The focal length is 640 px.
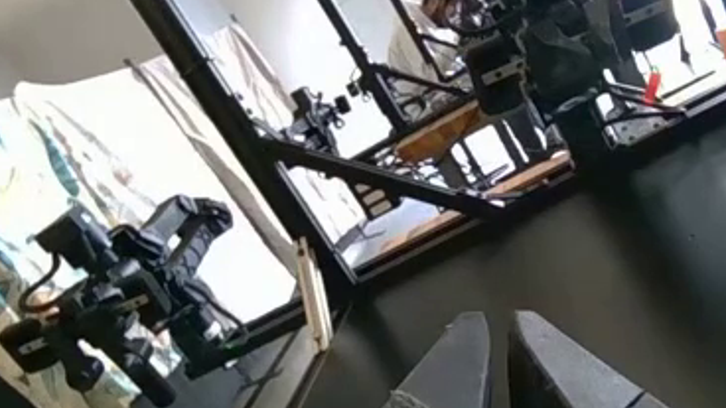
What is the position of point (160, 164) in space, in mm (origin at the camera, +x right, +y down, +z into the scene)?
(-1083, -208, 3690)

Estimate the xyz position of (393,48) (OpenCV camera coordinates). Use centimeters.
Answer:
(13.8, -65.0, 273.4)

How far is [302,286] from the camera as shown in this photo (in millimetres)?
799

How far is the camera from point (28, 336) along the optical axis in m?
0.801

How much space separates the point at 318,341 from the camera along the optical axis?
0.758 meters

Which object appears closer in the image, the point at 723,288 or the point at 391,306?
the point at 723,288

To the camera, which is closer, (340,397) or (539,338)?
(539,338)

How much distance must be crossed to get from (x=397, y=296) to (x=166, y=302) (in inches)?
11.89

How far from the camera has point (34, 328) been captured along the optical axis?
0.799 metres

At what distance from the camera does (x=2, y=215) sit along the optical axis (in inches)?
109.04

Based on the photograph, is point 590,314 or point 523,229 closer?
point 590,314

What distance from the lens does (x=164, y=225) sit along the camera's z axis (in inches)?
40.30

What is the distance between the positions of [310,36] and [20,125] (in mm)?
1472

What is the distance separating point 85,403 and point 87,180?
131.1cm

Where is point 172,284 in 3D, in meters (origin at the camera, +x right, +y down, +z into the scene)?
(-0.257, 0.113, 0.917)

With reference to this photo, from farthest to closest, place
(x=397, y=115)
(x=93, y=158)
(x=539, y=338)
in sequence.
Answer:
(x=93, y=158) > (x=397, y=115) > (x=539, y=338)

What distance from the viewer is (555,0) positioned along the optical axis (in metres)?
0.568

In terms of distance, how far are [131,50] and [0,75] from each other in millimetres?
896

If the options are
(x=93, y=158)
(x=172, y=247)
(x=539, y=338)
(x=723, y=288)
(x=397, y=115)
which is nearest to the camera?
(x=539, y=338)

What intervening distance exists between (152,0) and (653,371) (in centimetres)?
69.4

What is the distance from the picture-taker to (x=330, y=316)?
82.6 centimetres

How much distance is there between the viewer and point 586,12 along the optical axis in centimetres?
55.2

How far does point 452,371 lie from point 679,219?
1.693 feet
